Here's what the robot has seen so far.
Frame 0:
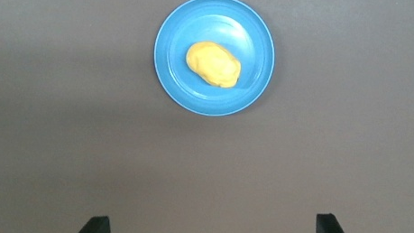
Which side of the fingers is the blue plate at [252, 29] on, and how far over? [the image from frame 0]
Right by 4.1 cm.
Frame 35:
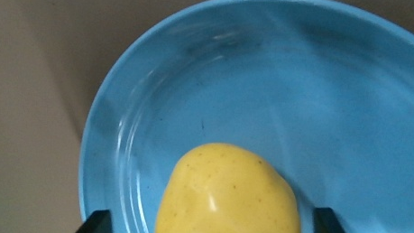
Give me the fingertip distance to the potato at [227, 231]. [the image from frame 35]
Approximately 4.7 cm.
